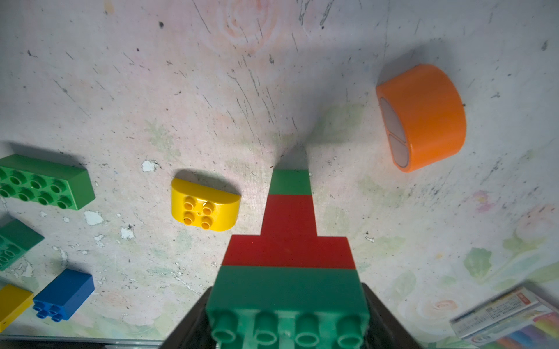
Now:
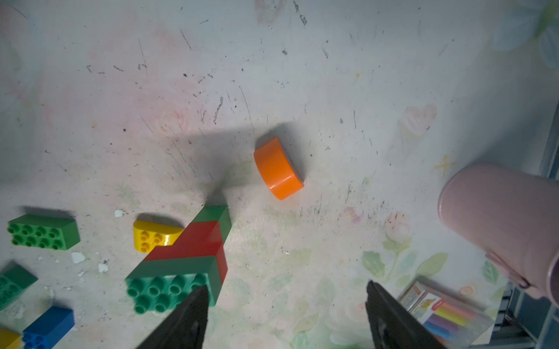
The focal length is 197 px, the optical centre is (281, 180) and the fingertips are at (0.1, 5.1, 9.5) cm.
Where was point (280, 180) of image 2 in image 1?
[435, 139]
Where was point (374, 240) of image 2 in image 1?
[495, 236]
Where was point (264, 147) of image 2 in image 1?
[401, 80]
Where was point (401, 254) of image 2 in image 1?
[520, 255]
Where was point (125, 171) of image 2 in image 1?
[161, 102]
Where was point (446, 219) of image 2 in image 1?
out of view
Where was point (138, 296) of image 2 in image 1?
[233, 339]
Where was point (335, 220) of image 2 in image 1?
[455, 205]
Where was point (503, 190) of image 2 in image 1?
out of view
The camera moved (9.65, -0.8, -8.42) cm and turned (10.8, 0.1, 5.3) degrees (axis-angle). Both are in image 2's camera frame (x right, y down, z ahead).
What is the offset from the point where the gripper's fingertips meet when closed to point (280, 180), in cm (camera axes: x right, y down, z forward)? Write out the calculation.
In image 1: (435, 139)
Lens distortion: small
Without the rotation = (435, 139) rotated by (-10.8, -0.1, -5.3) degrees = (428, 163)
Parallax in x = 428 - 280 = 148 px
Pixels from centre = 428 - 281 = 147 px
Depth = (focal length * move right - pixels from centre * move ahead) / parallax = (197 * 9.65 - 147 * (-8.42)) / 148 = (1901.05 - (-1237.74)) / 148 = 3138.79 / 148 = 21.2 cm
Right of the camera = (x - centre x) * depth / focal length = (280 - 281) * 21.2 / 197 = -0.1 cm
Down from the camera = (y - centre y) * depth / focal length = (180 - 180) * 21.2 / 197 = 0.0 cm
From the fingertips = (right, down, depth) - fingertips = (-0.1, 0.0, 21.2) - (0.1, 5.1, 9.5) = (-0.2, -5.1, 11.7) cm
Between the fingers? no
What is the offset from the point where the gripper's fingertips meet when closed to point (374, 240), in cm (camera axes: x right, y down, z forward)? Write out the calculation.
In image 1: (495, 236)
Lens distortion: small
Without the rotation = (495, 236) rotated by (-10.8, -0.1, -5.3) degrees = (515, 257)
Parallax in x = 515 - 374 = 141 px
Pixels from centre = 515 - 281 = 234 px
Depth = (focal length * move right - pixels from centre * move ahead) / parallax = (197 * 9.65 - 234 * (-8.42)) / 141 = (1901.05 - (-1970.28)) / 141 = 3871.33 / 141 = 27.5 cm
Right of the camera ~ 12.9 cm
Down from the camera ~ 7.8 cm
From the fingertips = (right, down, depth) - fingertips = (12.9, 7.8, 27.5) - (0.1, 5.1, 9.5) = (12.8, 2.7, 18.0) cm
Between the fingers? no
